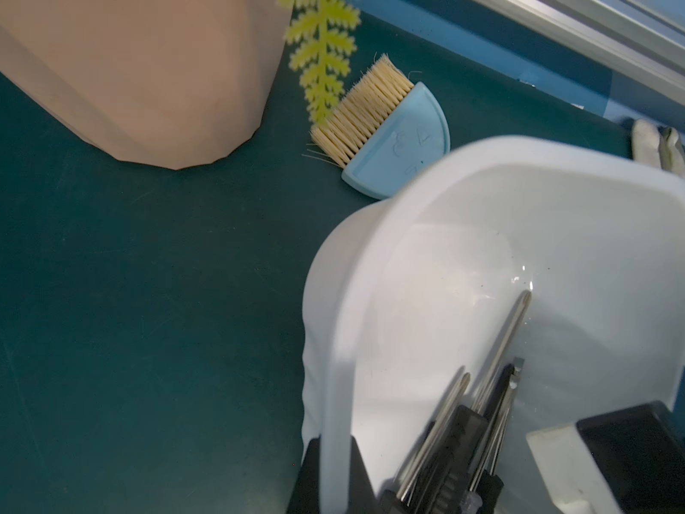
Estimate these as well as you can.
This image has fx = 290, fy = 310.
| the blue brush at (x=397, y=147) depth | 0.240 metres |
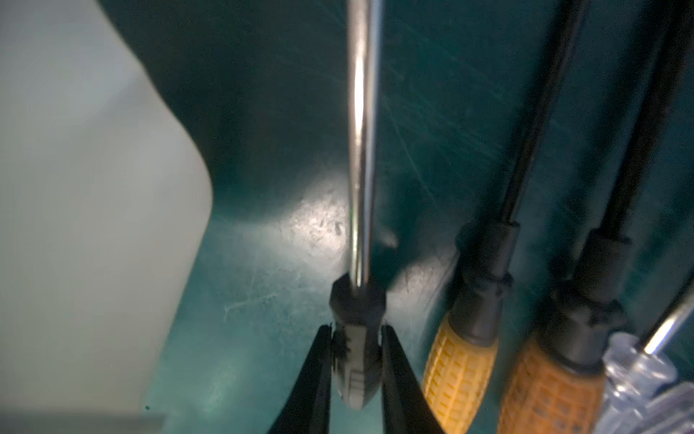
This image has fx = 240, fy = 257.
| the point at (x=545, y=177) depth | 0.075 metres |
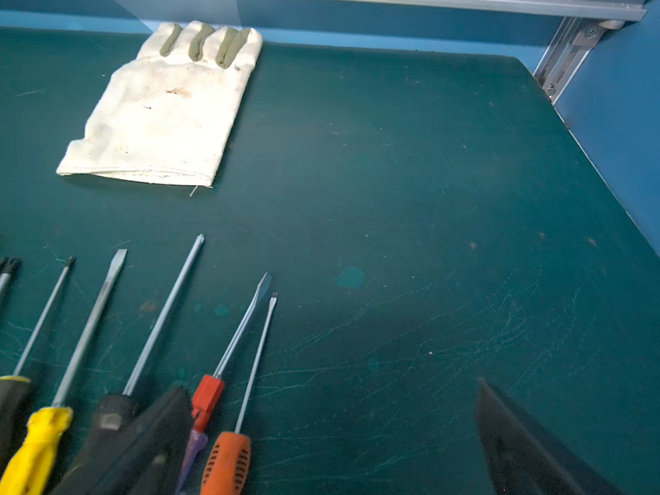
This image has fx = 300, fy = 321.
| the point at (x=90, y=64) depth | 0.345 metres |
